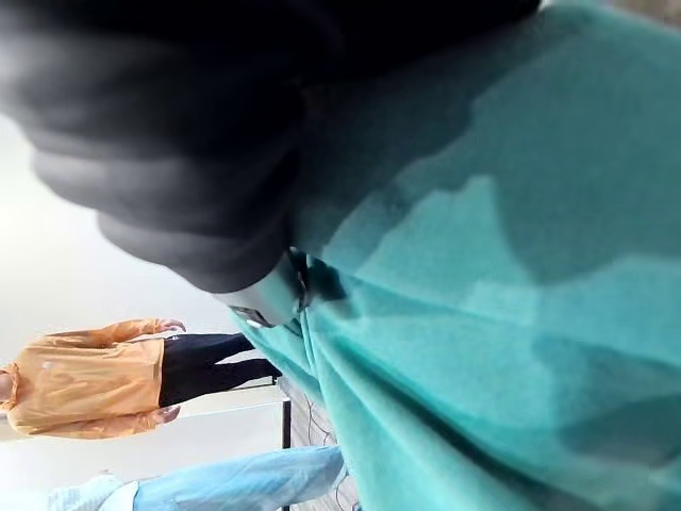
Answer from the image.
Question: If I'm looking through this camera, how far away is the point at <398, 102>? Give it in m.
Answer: 0.081m.

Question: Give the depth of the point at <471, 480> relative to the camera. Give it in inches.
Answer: 2.9in.

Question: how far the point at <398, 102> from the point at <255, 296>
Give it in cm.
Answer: 6.3cm.

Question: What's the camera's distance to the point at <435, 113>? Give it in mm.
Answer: 73mm.

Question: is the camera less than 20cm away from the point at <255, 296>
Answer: Yes.

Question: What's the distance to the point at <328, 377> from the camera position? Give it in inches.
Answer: 4.0in.

